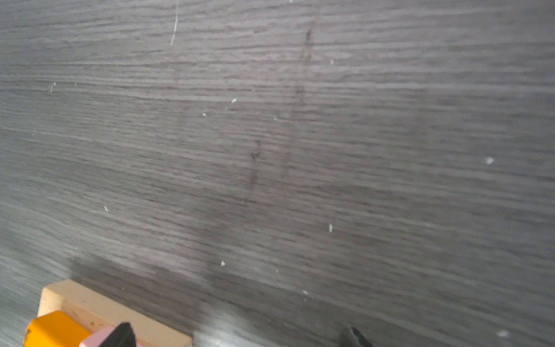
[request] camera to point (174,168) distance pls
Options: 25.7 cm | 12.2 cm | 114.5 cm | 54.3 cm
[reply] 12.2 cm
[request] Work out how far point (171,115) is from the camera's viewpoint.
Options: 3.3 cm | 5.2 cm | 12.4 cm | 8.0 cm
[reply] 12.4 cm
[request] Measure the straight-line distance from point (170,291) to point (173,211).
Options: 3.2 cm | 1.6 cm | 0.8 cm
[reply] 3.2 cm
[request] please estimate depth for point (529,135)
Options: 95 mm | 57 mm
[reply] 95 mm
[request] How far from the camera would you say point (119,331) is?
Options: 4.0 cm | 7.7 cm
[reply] 7.7 cm
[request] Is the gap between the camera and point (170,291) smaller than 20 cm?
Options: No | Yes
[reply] Yes
